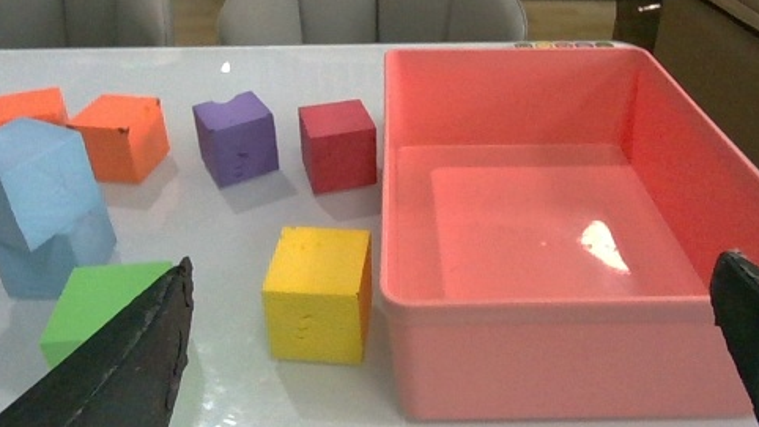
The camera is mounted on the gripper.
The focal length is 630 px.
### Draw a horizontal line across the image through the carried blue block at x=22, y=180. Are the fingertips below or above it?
below

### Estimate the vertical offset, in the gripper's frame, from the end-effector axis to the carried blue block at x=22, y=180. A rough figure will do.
down 15 centimeters

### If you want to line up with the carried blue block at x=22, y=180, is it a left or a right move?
left

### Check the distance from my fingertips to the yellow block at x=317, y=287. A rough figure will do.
29 centimeters

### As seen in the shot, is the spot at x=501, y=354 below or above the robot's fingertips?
below

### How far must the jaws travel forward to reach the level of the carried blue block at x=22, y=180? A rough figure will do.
25 centimeters

